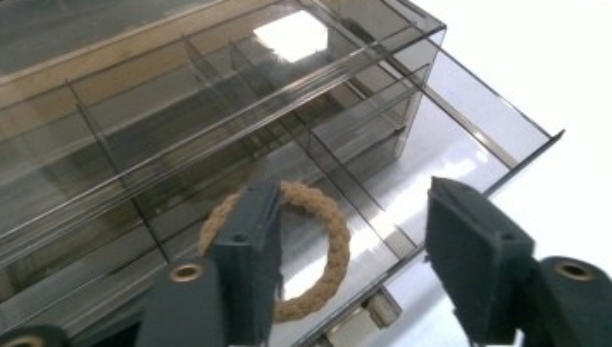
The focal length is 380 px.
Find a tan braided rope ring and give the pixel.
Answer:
(338, 246)

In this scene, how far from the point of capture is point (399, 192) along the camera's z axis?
24.5 centimetres

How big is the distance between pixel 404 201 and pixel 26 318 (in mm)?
198

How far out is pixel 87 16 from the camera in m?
0.204

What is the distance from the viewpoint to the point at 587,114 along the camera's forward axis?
11.27 inches

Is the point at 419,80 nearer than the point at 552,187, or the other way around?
the point at 419,80

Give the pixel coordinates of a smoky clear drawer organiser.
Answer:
(123,109)

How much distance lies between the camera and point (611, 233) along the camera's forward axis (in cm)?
22.9

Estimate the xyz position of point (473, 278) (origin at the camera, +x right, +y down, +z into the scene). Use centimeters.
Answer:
(3.6, 2.2, 7.8)

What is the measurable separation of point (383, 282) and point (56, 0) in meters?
0.211

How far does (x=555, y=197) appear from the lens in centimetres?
24.4

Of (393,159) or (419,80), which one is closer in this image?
(419,80)

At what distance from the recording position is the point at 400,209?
0.238 metres

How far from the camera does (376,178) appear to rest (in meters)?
0.251

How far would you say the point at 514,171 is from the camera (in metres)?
0.135

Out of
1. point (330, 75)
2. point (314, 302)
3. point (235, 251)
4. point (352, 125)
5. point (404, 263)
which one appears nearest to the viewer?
point (235, 251)

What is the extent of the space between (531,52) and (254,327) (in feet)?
1.170

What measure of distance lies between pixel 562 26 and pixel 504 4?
58mm

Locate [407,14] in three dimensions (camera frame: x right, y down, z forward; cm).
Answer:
(4.8, -7.4, 17.7)
